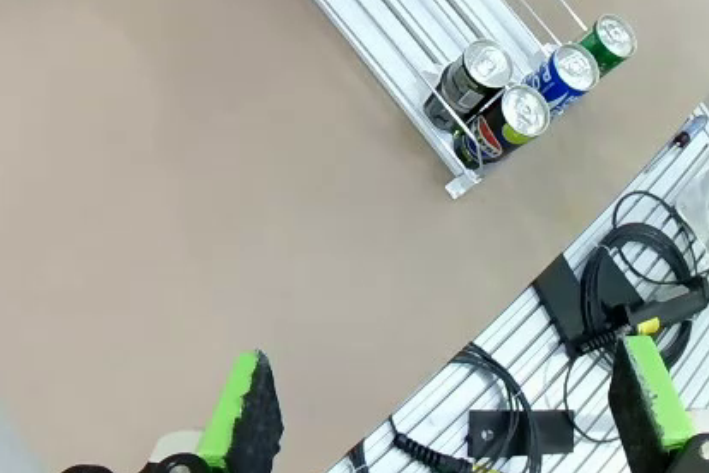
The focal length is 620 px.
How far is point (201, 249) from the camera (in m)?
0.56
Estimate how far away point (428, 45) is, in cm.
69.6
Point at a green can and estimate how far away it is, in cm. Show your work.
Position in the image: (612, 41)
Endpoints: (596, 22), (623, 60)
Span in pixels = √((623 − 596)² + (60 − 22)²) = 47 px
Real span ≈ 4.8 cm
Depth = focal length × real span / span in pixels = 620 × 4.8 / 47 = 63.3 cm
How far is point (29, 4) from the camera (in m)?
0.56
